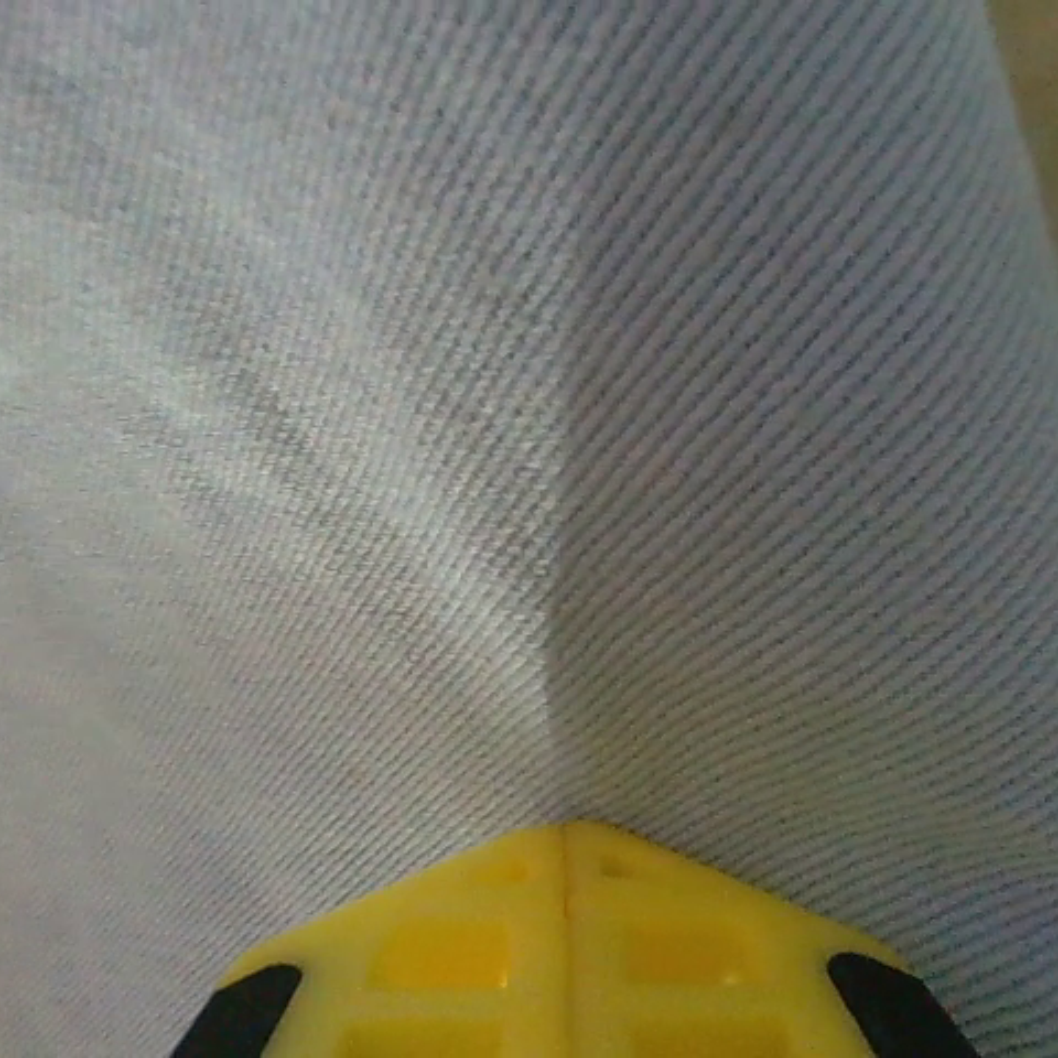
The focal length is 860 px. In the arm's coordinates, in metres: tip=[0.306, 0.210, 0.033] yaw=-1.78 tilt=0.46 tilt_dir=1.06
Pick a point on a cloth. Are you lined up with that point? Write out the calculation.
Cloth: pixel (406, 430)
Spot straight below the gripper: (577, 847)
Gap right in the picture ~ -0.019 m
Gap up in the picture ~ 0.046 m
Picture right, in the arm's axes = (cos(yaw), sin(yaw)) = (cos(-1.78), sin(-1.78)) = (-0.208, -0.978)
Picture up, in the arm's axes = (-sin(yaw), cos(yaw)) = (0.978, -0.208)
Move = gap right * picture right + gap up * picture up = -0.019 * (-0.208, -0.978) + 0.046 * (0.978, -0.208) = (0.049, 0.009) m
Target = tip + move = (0.306, 0.210) + (0.049, 0.009) = (0.355, 0.219) m
Distance to move = sqrt(0.049**2 + 0.009**2) = 0.050 m
Lined up (within 0.02 m)? 0.050 >= 0.02, so no
